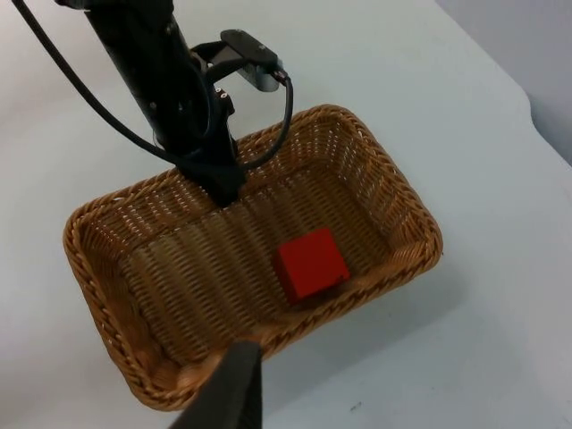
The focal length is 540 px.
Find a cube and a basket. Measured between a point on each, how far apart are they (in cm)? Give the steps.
Cube: pixel (310, 263), depth: about 46.9 cm
Basket: pixel (393, 188), depth: about 51.5 cm
Offset in the image plane: about 10.6 cm
Depth offset = 51.5 - 46.9 = 4.6 cm
Distance = sqrt(offset in the image plane^2 + depth offset^2) = sqrt(10.6^2 + 4.6^2) = 11.6 cm
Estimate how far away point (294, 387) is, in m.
0.486
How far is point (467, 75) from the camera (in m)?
0.663
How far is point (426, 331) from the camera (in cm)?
51.7
